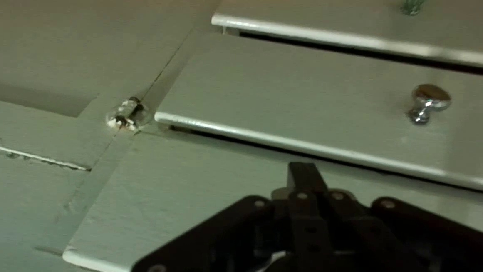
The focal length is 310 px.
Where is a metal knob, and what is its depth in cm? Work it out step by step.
Position in the image: (430, 96)
Edge pixels: (415, 88), (432, 110)
Size in pixels = √((432 - 415)² + (110 - 88)²) = 28 px
Real size ≈ 2.3 cm
Distance from the camera = focal length · real size / size in pixels = 310 · 2.3 / 28 = 25.5 cm
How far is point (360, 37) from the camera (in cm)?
33.4
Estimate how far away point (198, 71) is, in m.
0.296
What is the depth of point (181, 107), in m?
0.263
